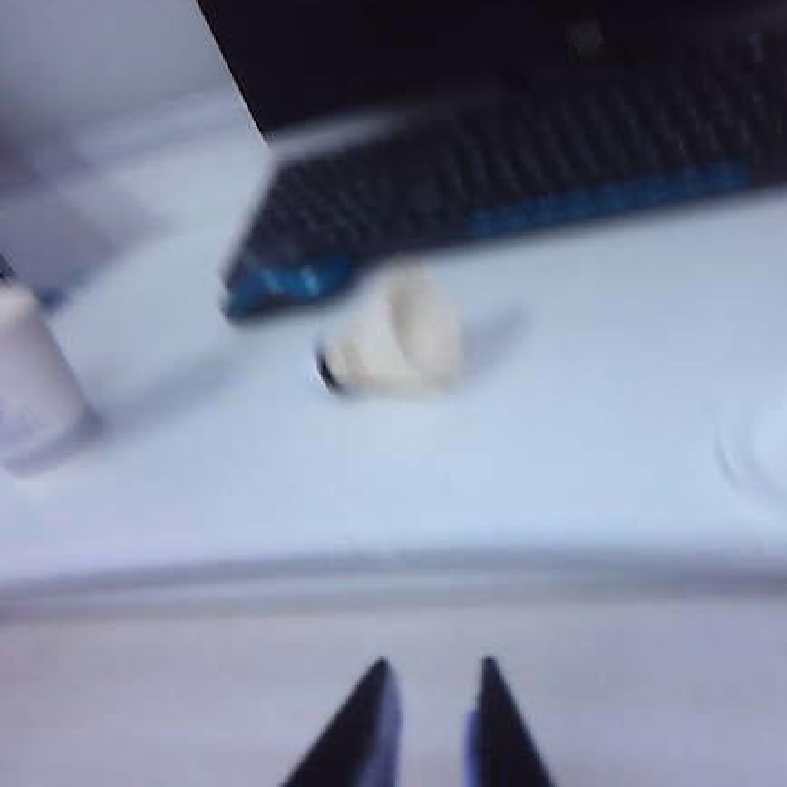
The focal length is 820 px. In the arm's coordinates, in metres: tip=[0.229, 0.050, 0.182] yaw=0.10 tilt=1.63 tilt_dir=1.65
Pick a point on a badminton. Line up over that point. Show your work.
Badminton: at (394, 340)
Spot straight below the gripper: below the picture
Error right in the picture ≈ -0.087 m
Error up in the picture ≈ 0.289 m
Picture right, in the arm's axes = (cos(yaw), sin(yaw)) = (cos(0.10), sin(0.10)) = (0.995, 0.100)
Picture up, in the arm's axes = (-sin(yaw), cos(yaw)) = (-0.100, 0.995)
Move = error right × picture right + error up × picture up = -0.087 × (0.995, 0.100) + 0.289 × (-0.100, 0.995) = (-0.115, 0.279) m
Target = tip + move = (0.229, 0.050) + (-0.115, 0.279) = (0.114, 0.329) m
Distance to move = √((-0.115)² + 0.279²) = 0.302 m
Lined up before moving (within 0.02 m)? 0.302 ≥ 0.02, so no
